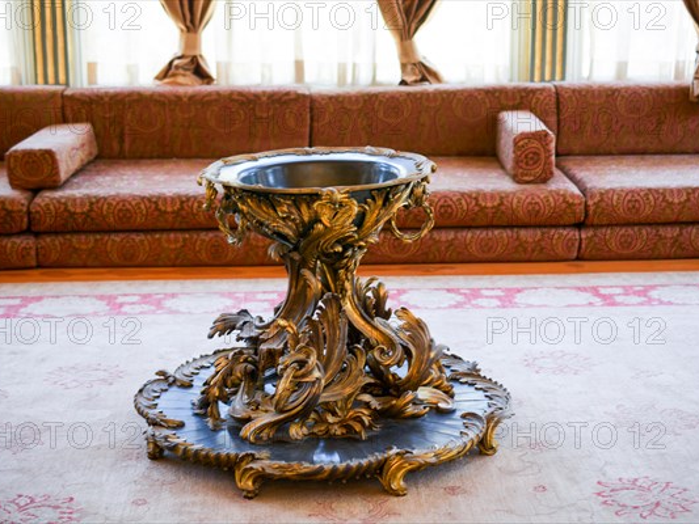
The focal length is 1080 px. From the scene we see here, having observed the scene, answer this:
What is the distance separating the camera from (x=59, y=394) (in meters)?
3.71

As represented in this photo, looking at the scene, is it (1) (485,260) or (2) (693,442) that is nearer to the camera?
(2) (693,442)

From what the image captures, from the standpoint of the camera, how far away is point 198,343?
418 centimetres

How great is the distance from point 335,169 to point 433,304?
4.64ft

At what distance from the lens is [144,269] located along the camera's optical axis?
206 inches

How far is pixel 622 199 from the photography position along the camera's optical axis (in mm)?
5191

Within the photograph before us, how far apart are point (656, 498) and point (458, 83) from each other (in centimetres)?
397

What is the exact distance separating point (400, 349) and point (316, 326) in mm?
274

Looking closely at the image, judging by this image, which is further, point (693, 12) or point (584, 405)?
point (693, 12)

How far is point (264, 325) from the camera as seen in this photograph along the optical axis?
3.33 m

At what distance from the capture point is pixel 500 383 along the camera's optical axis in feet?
12.2

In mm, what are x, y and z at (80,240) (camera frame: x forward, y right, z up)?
(5160, -1282, 103)

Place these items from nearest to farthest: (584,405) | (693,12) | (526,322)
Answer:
(584,405) → (526,322) → (693,12)

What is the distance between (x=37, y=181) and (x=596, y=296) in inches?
105

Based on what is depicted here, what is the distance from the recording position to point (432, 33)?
655 cm

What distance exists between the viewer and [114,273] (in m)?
5.17

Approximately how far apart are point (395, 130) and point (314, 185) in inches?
99.0

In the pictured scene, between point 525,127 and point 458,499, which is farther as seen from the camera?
point 525,127

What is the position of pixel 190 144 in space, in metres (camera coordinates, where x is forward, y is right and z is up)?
(5.83, -0.86, 0.63)

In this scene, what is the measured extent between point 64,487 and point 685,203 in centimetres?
338

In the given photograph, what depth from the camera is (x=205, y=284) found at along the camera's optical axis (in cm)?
498

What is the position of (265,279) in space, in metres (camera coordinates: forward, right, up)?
(5.05, -0.39, -0.08)

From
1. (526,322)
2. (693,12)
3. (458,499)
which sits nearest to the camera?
(458,499)
